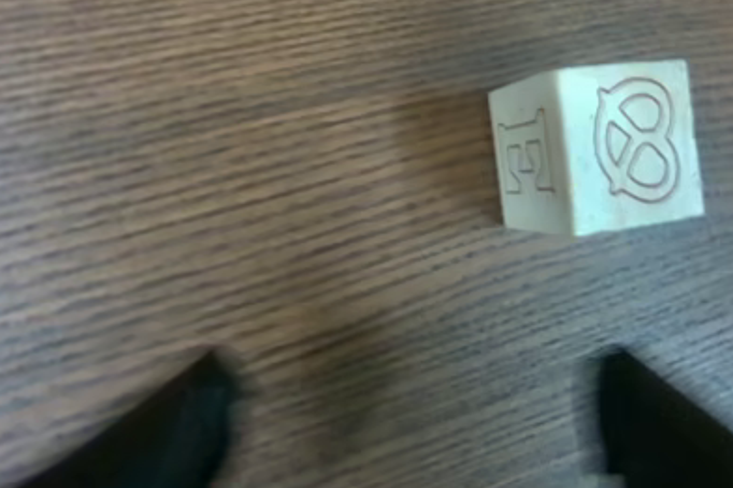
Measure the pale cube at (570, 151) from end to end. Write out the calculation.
True span ~ 4.0 cm
Edge pixels: (498, 160), (695, 137)
Span in pixels = sqrt((695 - 498)**2 + (160 - 137)**2) = 198 px
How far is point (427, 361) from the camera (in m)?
0.131
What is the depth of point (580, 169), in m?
0.108
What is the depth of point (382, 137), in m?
0.131
